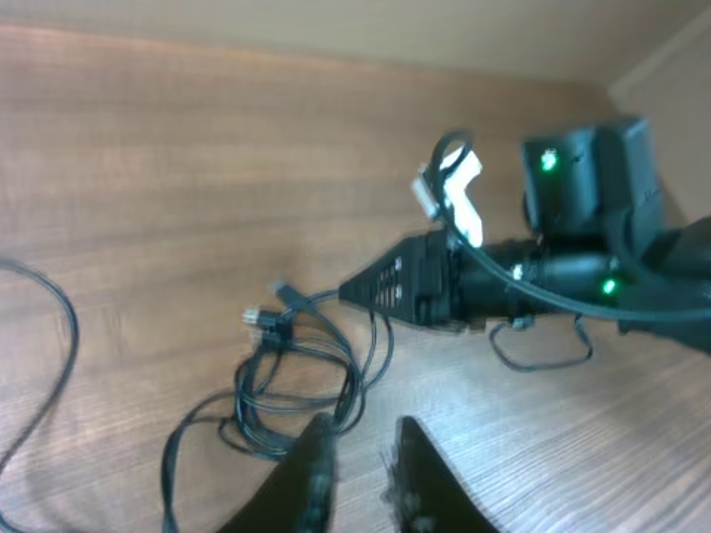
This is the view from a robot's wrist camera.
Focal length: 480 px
Euclidean pixel (532, 33)–pixel (54, 379) (cm)	71.3
pixel (265, 212) camera distance (cm)	45.5
farther target (pixel (474, 323), pixel (492, 91))	pixel (492, 91)
deeper of pixel (517, 182) and pixel (54, 379)	pixel (517, 182)
farther from viewpoint pixel (304, 108) vs pixel (532, 33)	pixel (532, 33)
pixel (304, 108) to pixel (265, 212) dist (cm)	14.9
